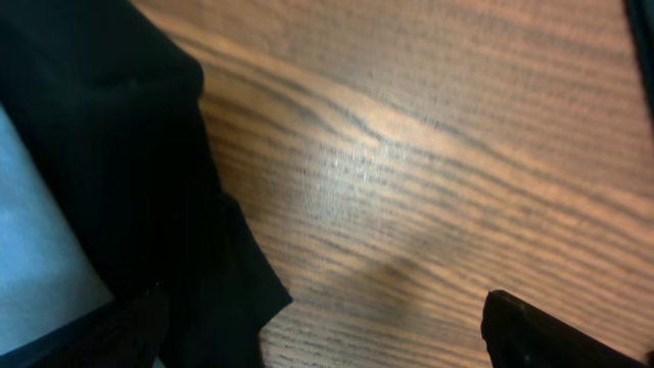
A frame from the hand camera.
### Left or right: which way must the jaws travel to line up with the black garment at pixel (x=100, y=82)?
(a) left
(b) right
a

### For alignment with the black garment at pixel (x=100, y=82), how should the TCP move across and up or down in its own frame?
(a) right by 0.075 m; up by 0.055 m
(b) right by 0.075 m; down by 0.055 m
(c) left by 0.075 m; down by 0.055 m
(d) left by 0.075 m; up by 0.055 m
d

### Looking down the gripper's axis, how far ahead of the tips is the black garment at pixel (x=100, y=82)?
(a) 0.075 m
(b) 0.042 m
b

